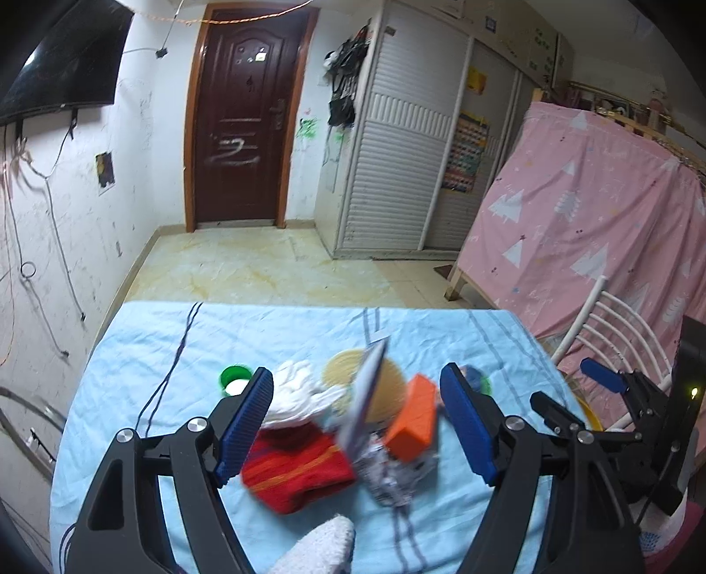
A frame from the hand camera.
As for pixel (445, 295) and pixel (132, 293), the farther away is pixel (445, 295).
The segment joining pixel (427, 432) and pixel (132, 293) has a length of 1.84 m.
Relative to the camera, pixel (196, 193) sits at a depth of 1.88 m.
